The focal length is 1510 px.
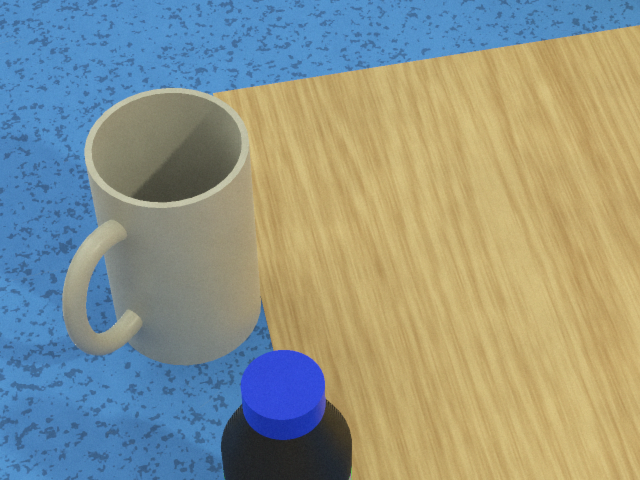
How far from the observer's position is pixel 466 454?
66.7 cm

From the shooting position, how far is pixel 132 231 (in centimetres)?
63.1

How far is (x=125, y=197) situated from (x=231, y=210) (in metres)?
0.046

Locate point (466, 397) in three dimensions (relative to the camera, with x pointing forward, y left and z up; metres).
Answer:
(0.686, -0.067, -0.072)

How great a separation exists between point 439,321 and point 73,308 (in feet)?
0.591

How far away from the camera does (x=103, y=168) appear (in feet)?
2.166

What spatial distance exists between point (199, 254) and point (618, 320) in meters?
0.207

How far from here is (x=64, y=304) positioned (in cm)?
63.1

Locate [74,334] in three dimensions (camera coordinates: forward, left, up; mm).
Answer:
(643, 105, -40)

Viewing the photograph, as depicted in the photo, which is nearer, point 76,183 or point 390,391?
point 390,391

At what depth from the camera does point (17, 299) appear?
72.6 centimetres

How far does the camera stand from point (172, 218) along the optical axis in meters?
0.620

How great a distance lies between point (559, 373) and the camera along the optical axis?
2.275ft

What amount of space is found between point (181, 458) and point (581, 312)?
0.201 meters

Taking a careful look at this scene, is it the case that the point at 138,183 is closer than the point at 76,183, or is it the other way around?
the point at 138,183

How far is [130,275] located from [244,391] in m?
0.141

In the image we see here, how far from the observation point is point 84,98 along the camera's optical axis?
0.813 m

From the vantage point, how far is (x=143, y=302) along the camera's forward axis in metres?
0.669

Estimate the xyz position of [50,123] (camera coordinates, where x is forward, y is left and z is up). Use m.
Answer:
(0.802, 0.143, 0.062)

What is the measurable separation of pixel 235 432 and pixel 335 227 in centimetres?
21.5

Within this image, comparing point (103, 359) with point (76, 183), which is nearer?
point (103, 359)
